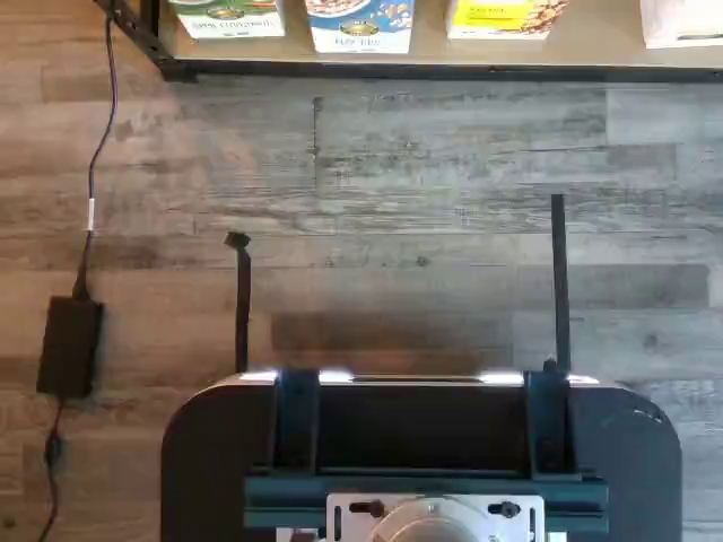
**What's the camera depth reading for the black power adapter (inches)?**
38.6

